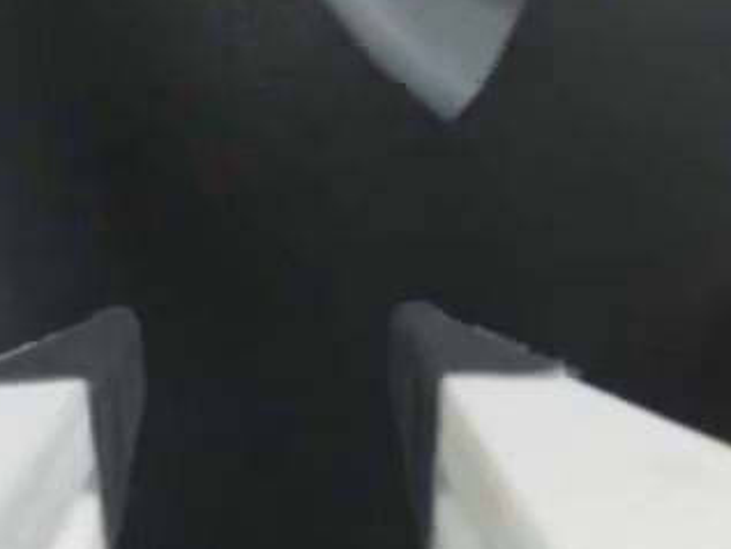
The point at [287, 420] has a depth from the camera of 354mm.
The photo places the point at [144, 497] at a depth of 347mm.
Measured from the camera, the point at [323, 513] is 350mm away.
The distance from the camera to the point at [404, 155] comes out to 372mm.
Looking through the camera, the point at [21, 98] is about 365mm away.
